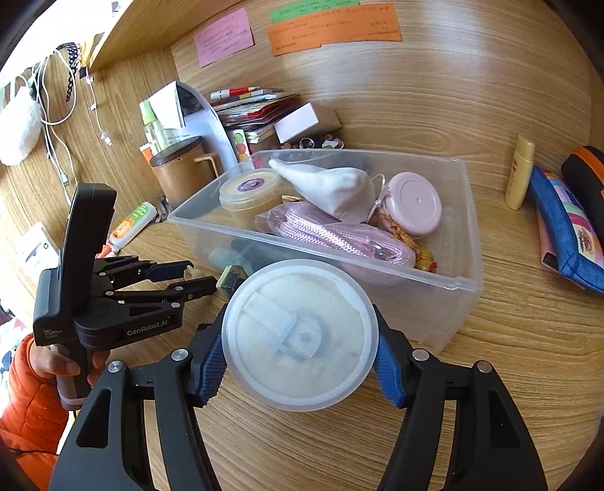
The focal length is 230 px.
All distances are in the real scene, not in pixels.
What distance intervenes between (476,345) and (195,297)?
0.782 feet

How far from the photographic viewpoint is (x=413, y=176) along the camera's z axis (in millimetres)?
191

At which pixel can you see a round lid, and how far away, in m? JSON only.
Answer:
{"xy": [299, 334], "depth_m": 0.086}

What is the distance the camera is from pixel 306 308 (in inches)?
3.49

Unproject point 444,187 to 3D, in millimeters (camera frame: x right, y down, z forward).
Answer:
(150, -65, 200)

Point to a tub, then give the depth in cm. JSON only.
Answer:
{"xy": [250, 194], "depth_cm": 21.2}

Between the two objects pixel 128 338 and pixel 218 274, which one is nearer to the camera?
pixel 128 338

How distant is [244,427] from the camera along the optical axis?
12.1cm

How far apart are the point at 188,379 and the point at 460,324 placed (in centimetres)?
13.1

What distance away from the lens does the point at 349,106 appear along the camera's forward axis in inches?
11.85

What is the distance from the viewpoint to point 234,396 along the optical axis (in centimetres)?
14.0

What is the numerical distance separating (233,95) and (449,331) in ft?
1.420

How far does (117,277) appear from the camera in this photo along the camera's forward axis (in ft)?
0.567

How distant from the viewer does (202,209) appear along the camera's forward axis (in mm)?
240

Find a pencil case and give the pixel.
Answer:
(566, 223)

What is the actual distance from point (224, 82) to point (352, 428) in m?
0.539

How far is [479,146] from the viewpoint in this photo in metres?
0.232

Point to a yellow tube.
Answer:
(520, 172)

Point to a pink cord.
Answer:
[339,237]

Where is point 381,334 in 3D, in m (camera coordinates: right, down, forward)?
(0.034, 0.034, 0.087)

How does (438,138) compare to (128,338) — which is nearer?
(128,338)

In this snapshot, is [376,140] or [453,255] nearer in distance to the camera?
[453,255]

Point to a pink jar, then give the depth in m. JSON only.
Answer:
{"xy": [413, 201], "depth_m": 0.184}
